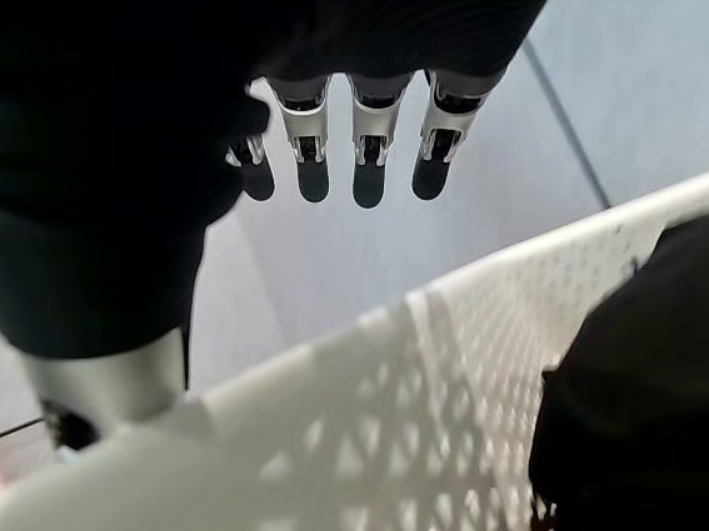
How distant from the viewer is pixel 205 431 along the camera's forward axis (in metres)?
0.09

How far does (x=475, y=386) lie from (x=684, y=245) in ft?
0.31

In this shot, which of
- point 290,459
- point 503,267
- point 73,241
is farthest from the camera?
point 503,267

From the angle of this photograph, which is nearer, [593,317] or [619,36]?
[593,317]

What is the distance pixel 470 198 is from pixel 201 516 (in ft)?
1.98

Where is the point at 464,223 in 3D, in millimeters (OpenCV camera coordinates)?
(175, -68, 642)

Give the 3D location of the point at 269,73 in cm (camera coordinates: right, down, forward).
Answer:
(-1.3, -2.8, 5.9)

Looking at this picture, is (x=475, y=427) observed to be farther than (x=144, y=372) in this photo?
Yes

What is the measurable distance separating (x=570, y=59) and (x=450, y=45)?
52.7 cm

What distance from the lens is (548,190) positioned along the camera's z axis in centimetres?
53.7

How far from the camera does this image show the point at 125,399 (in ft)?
0.21

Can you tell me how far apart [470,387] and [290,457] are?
62 mm

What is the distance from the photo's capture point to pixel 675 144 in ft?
1.42

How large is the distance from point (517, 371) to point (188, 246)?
11.4 cm

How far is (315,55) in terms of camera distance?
0.245 feet

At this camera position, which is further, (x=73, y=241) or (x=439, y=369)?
(x=439, y=369)

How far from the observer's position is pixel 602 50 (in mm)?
472

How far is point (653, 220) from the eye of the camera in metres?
0.23

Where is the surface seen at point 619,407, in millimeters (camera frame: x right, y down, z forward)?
(76, 41, 115)

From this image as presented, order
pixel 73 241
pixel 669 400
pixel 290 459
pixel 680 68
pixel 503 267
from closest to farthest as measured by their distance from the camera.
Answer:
pixel 73 241 < pixel 290 459 < pixel 669 400 < pixel 503 267 < pixel 680 68

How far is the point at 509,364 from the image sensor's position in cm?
13.1

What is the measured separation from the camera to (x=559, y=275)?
0.721 ft

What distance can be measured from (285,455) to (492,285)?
102 millimetres
